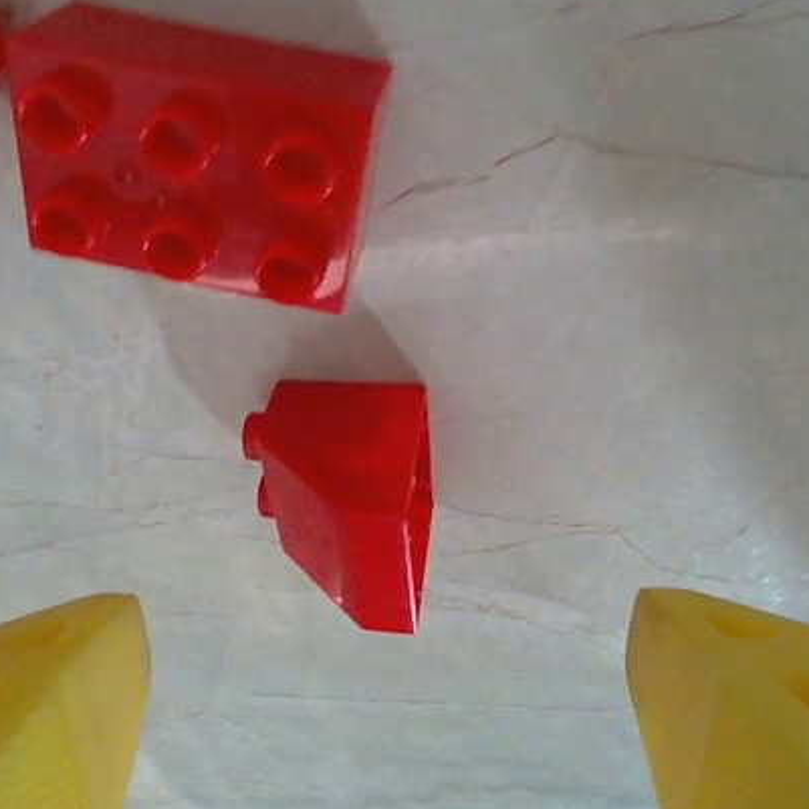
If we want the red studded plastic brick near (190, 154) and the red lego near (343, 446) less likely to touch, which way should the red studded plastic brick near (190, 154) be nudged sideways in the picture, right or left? left
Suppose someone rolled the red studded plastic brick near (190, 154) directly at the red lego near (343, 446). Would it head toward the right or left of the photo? right
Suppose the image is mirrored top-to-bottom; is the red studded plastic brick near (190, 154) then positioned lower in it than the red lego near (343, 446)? yes
